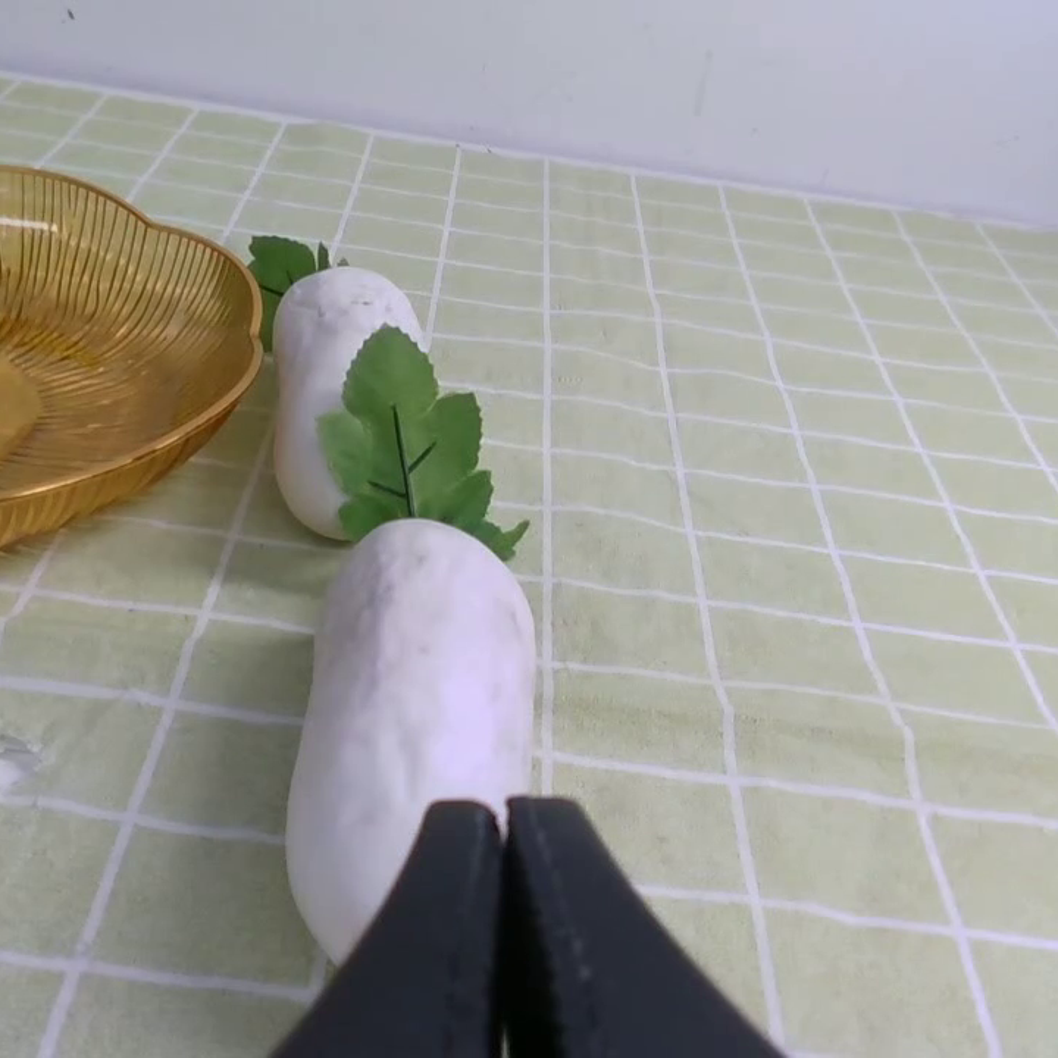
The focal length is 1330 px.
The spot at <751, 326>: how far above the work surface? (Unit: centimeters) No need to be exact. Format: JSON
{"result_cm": 0}

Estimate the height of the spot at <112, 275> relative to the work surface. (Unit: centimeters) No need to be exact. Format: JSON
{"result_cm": 2}

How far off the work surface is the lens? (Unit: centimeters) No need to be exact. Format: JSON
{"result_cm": 23}

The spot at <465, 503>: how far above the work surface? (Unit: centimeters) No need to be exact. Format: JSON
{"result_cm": 3}

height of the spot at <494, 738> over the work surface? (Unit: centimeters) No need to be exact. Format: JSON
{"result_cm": 4}

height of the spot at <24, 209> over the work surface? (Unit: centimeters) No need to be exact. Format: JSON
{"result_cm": 3}

